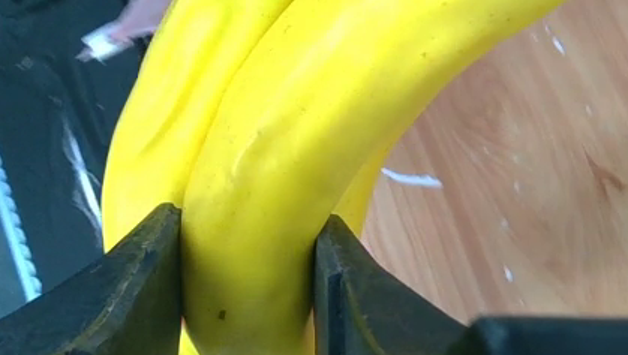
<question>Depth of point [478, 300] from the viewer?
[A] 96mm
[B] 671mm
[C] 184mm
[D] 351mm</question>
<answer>[D] 351mm</answer>
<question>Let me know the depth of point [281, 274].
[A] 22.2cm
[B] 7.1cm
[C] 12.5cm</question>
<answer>[C] 12.5cm</answer>
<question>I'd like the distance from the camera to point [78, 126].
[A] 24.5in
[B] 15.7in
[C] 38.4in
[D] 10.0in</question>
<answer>[B] 15.7in</answer>
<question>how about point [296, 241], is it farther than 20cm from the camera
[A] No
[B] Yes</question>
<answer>[A] No</answer>
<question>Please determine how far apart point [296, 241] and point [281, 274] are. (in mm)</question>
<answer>8mm.</answer>
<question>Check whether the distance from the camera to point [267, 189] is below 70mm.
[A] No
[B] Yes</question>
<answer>[A] No</answer>
